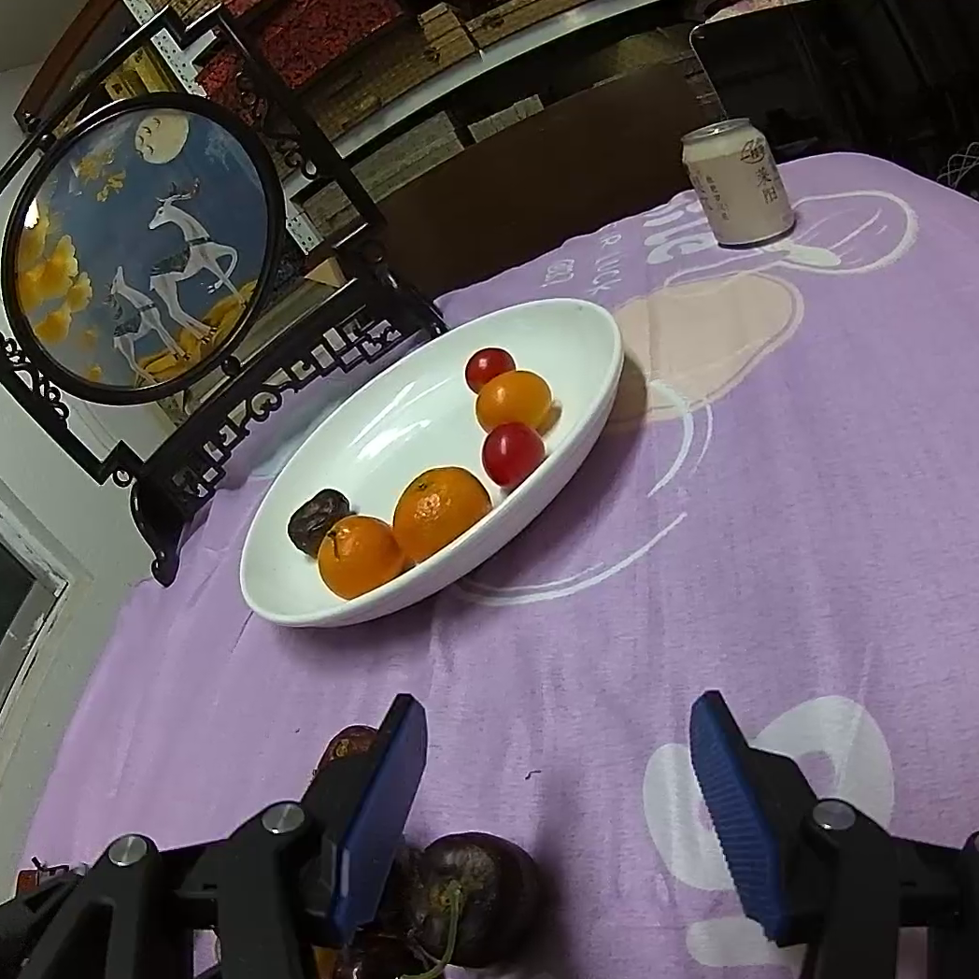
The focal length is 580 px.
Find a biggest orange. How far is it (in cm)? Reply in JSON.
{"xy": [442, 503], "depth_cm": 23.2}
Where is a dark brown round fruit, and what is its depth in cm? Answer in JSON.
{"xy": [494, 874], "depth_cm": 13.4}
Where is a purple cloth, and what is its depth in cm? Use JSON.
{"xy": [971, 542], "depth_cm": 14.2}
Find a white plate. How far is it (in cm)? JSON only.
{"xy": [411, 419], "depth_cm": 38.5}
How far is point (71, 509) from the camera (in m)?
1.03
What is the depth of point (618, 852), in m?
0.14
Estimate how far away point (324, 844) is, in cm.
7.4
